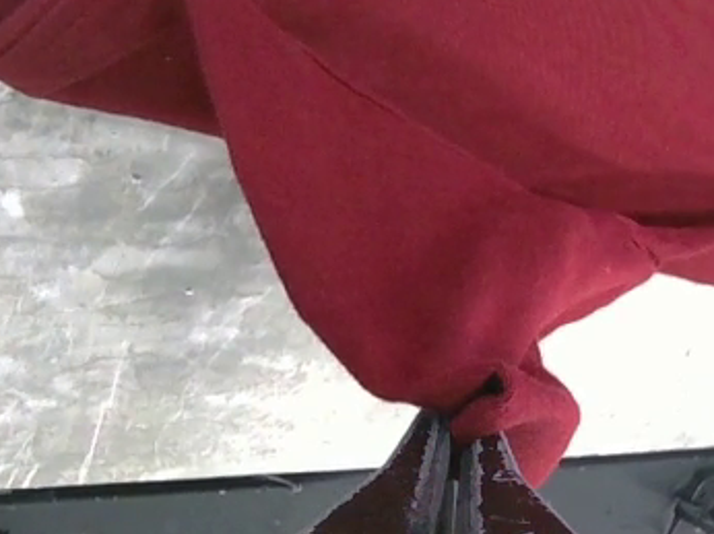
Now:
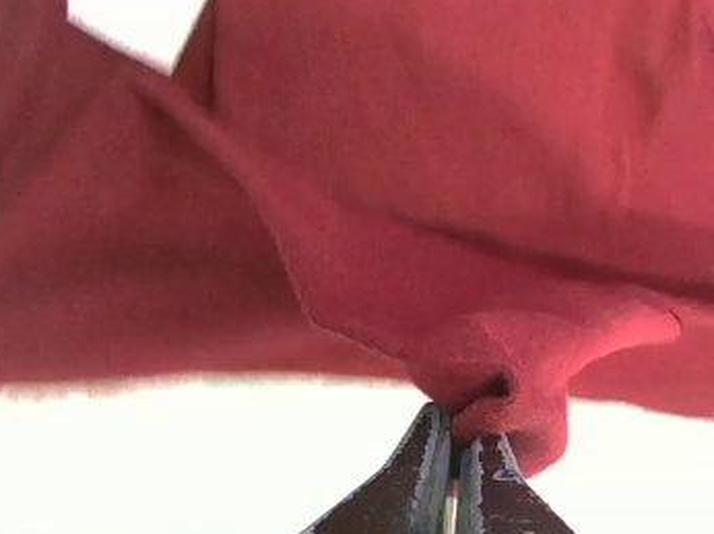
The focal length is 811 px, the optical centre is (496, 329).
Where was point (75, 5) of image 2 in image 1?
out of view
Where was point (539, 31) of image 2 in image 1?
out of view
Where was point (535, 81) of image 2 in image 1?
out of view
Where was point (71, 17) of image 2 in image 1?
out of view
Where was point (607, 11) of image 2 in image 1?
out of view
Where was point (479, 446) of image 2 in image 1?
on the gripper
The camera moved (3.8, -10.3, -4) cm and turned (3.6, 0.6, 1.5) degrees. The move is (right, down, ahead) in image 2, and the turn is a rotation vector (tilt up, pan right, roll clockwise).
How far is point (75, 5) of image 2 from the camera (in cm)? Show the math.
In image 1: out of view, so can't triangulate
Depth by eye ≈ 21.2 cm
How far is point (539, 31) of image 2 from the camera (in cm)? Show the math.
In image 1: out of view, so can't triangulate
Depth by eye ≈ 30.3 cm
